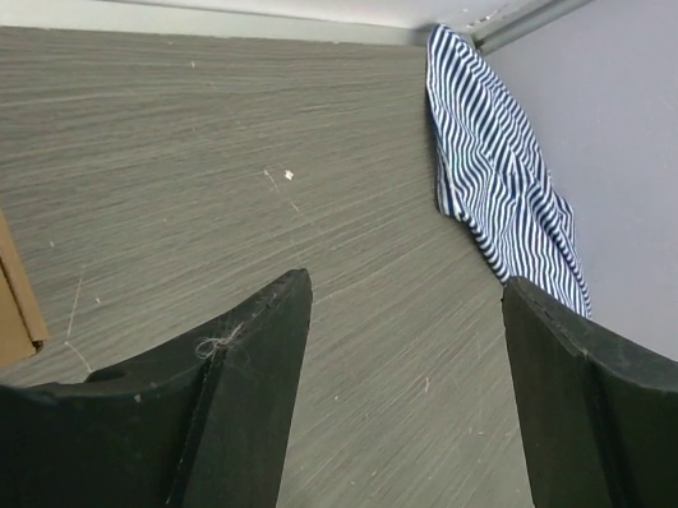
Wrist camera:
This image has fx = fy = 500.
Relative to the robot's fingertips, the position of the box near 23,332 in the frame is lower.
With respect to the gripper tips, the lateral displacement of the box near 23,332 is 0.13 metres left.
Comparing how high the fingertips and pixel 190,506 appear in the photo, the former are higher.
